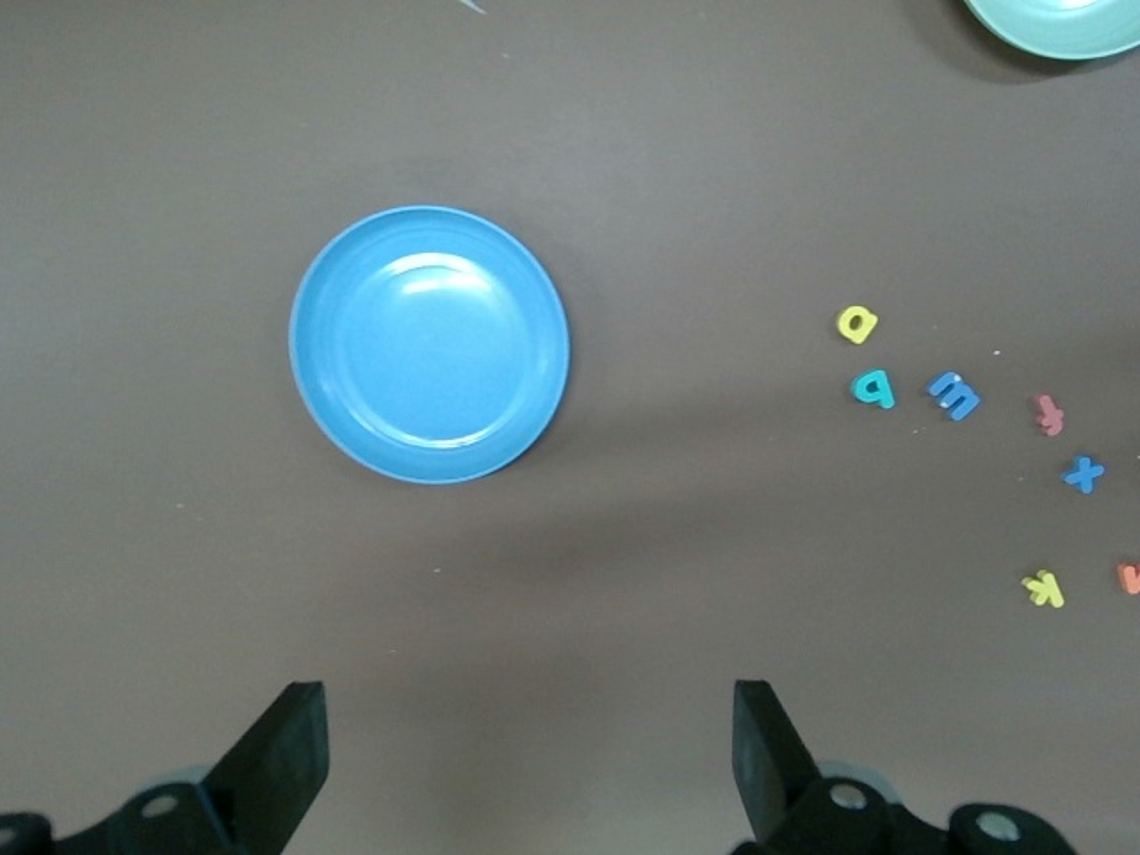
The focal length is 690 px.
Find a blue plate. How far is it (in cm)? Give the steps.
Location: (430, 339)
Edges: (291, 345), (569, 345)
Size in pixels = 569 - 291 = 278 px
True size ≈ 19.9 cm
Distance = focal length × true size / size in pixels = 690 × 19.9 / 278 = 49.4 cm
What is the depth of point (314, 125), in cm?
48.4
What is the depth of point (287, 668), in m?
0.57
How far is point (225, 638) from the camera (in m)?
0.56
